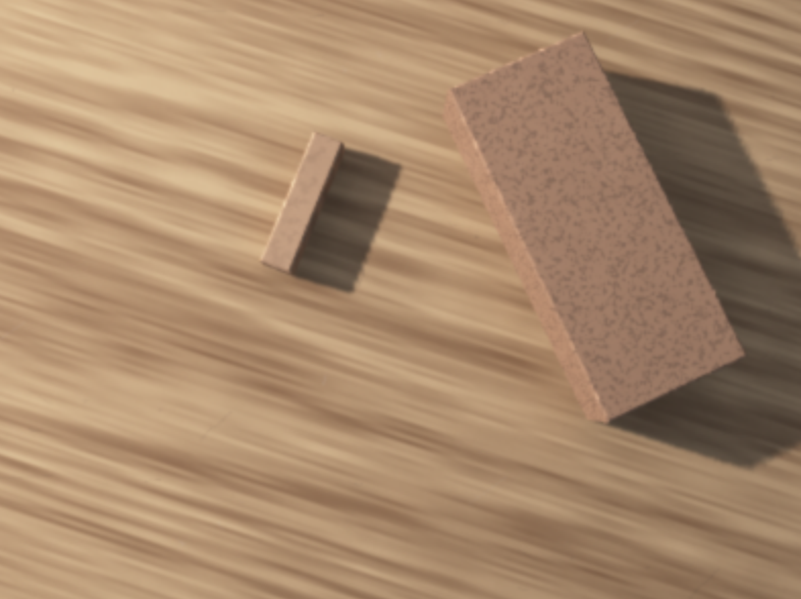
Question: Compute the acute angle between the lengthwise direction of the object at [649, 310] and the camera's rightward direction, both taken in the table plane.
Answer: 65 degrees.

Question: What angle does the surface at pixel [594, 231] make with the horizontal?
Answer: 0 degrees.

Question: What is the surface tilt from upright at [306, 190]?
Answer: 90 degrees.

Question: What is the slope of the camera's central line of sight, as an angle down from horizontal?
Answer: 84 degrees.

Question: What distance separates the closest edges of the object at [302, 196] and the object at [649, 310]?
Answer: 3.9 cm.

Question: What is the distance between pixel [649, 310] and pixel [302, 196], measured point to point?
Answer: 12.5 cm.

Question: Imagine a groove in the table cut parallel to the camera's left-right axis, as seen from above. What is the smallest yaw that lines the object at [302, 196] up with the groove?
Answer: 69 degrees.

